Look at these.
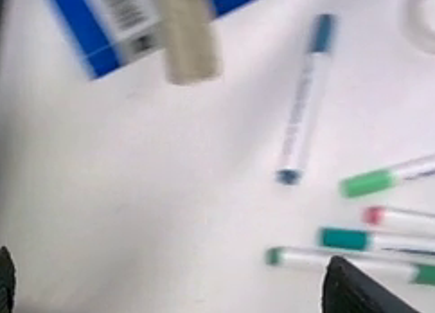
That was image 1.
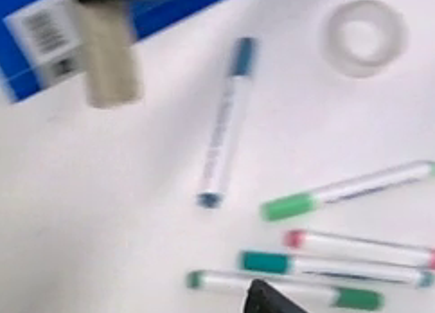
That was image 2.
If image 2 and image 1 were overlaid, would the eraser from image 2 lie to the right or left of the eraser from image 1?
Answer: Left
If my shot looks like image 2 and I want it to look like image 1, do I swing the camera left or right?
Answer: Left
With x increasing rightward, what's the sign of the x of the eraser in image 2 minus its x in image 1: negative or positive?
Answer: Negative
